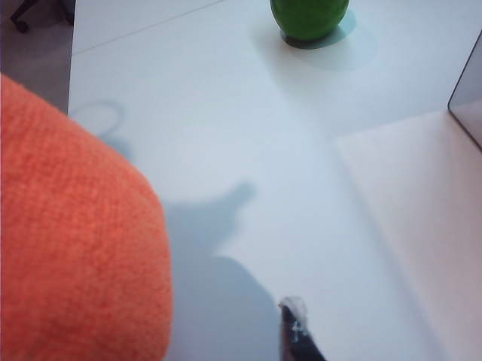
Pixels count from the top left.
Suppose you drive the end effector forward by 0.7 m. Would you still come up short of the green apple seen at x=309, y=16?
Answer:
No
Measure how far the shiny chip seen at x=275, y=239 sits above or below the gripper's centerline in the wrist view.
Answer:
This photo doesn't show any shiny chip.
